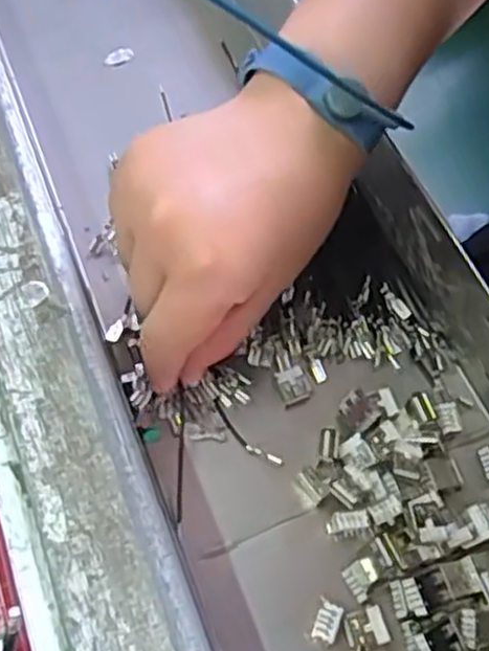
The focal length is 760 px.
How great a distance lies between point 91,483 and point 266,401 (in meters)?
0.103

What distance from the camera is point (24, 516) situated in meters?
0.263

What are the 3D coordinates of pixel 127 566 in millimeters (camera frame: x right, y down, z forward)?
(-37, 75, 253)

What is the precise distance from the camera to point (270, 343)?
1.157 ft

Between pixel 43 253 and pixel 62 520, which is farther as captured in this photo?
pixel 43 253

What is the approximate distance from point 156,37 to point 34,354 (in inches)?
9.56

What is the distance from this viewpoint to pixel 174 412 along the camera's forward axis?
33.5 cm

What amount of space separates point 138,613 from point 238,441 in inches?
3.97

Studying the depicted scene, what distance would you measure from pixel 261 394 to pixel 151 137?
0.408ft

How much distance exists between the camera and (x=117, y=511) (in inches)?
10.25

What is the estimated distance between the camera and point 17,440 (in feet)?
0.885

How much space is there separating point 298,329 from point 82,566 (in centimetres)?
14.9

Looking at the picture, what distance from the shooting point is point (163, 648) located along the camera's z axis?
0.800 feet

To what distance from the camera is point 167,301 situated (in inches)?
10.96

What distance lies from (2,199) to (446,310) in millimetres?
202

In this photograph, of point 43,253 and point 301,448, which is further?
point 301,448

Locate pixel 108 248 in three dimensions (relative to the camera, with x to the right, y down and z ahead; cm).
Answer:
(-6.7, -3.9, 37.2)

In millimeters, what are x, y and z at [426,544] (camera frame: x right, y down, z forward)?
(69, 82, 305)

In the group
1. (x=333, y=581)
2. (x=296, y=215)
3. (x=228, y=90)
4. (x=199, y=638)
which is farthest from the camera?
(x=228, y=90)

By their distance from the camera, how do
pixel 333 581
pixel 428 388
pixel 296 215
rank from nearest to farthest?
pixel 296 215 < pixel 333 581 < pixel 428 388

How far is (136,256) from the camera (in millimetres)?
284

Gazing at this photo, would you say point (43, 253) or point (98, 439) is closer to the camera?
point (98, 439)

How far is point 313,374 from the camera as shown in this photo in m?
0.349
